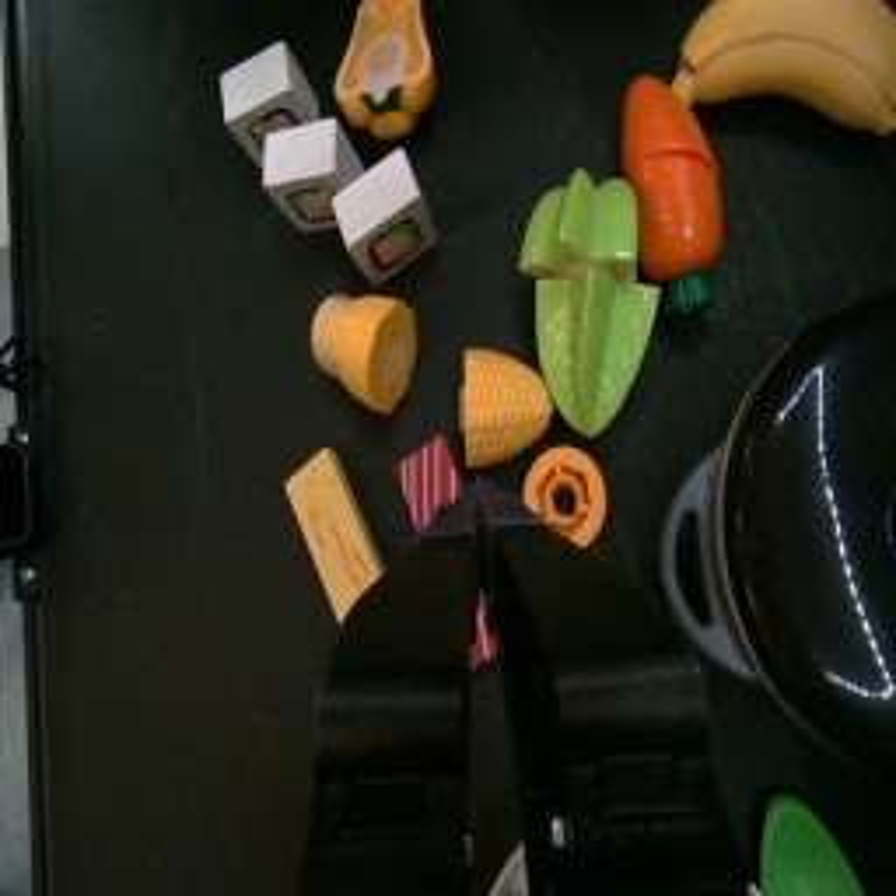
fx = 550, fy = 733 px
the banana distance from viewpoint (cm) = 22.0
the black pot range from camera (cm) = 15.5
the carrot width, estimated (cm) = 3.4
